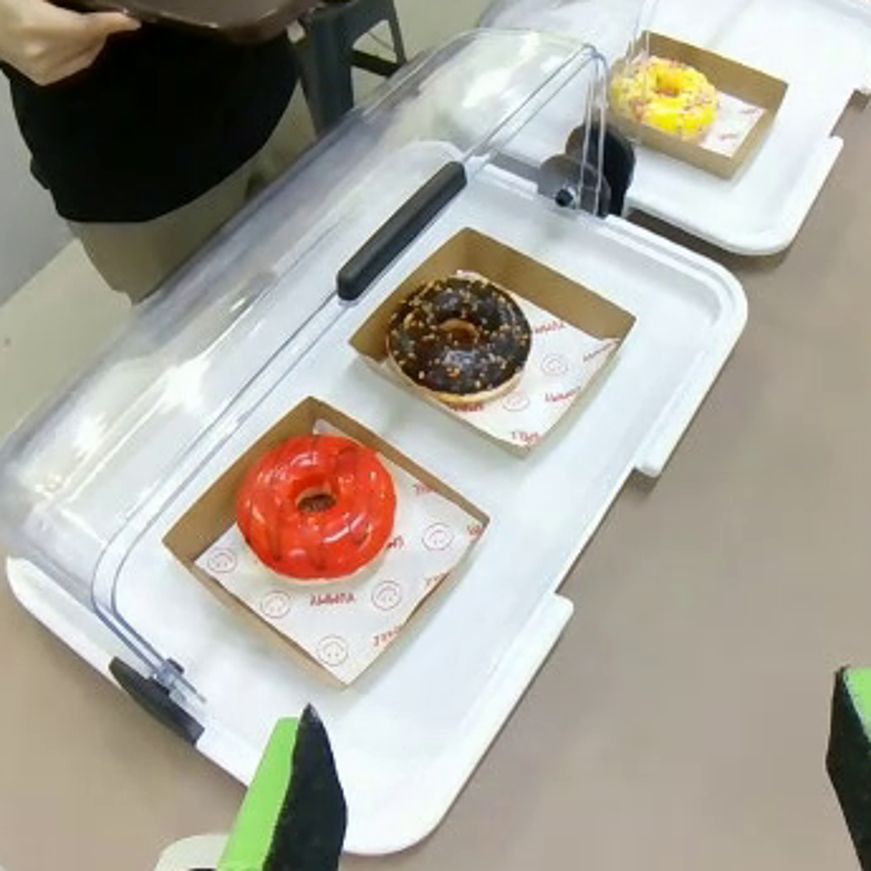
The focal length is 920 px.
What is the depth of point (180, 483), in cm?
35.7
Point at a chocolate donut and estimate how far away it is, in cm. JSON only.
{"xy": [458, 337], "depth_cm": 58.3}
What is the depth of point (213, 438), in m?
0.363
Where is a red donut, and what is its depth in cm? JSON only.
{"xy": [316, 501], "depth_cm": 52.7}
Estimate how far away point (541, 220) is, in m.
0.655
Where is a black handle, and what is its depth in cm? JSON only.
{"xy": [440, 190], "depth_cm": 41.6}
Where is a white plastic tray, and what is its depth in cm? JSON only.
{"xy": [412, 728], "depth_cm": 47.5}
